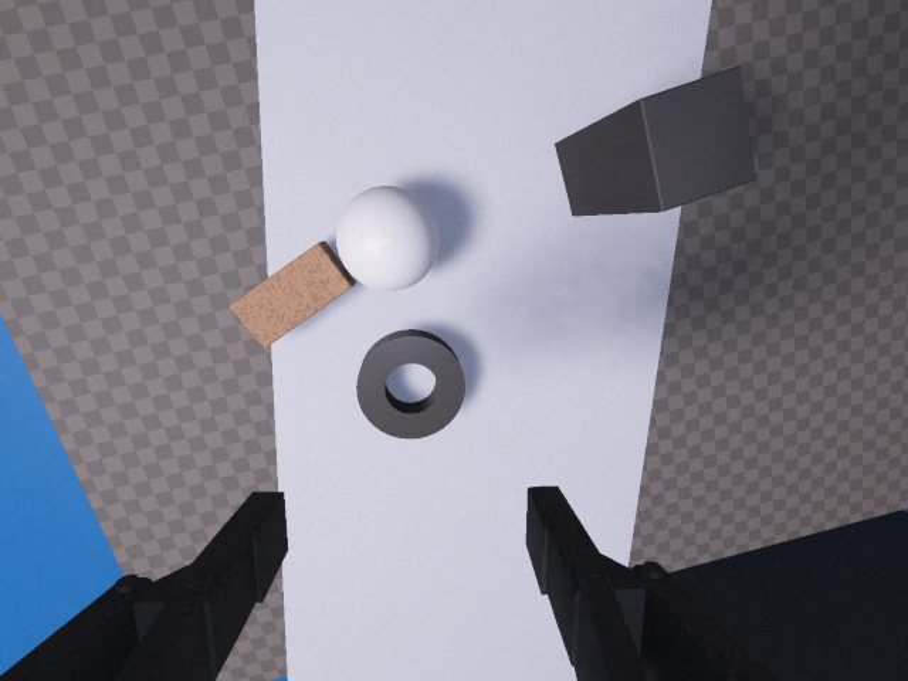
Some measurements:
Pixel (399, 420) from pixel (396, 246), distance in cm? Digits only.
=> 11
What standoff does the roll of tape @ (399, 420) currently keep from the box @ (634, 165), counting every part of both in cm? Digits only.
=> 11
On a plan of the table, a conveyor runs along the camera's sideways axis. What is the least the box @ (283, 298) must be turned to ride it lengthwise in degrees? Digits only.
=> 34
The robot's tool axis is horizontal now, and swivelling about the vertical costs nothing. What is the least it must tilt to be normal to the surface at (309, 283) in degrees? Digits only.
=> 90
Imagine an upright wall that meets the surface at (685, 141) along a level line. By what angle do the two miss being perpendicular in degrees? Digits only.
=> 0
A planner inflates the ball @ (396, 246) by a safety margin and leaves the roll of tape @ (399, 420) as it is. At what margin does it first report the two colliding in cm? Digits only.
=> 3
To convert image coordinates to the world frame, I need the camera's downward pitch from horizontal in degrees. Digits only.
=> 75
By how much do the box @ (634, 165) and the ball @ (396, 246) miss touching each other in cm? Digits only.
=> 8
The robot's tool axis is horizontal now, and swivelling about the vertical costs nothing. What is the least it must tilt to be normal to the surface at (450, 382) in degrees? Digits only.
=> 90
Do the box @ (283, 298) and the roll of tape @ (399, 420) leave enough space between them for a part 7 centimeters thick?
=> No.
